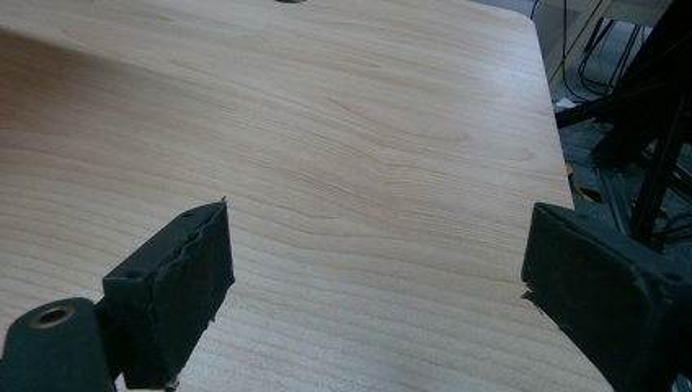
Prompt: what depth is point (260, 172) at
Response: 0.203 metres

Prompt: Which of these two is further from the camera: point (332, 222), point (281, 98)?
Response: point (281, 98)

Prompt: How much farther from the camera is point (645, 75) than point (237, 23)?
Response: 0.768 metres

Prompt: How far is point (591, 82) from where the picture was taken?
Response: 1.572 metres

Prompt: Point (266, 100) is how far from the camera?
Response: 0.244 metres

Prompt: Compute the norm of the vector from point (260, 172) to point (237, 23).
Response: 0.174 metres

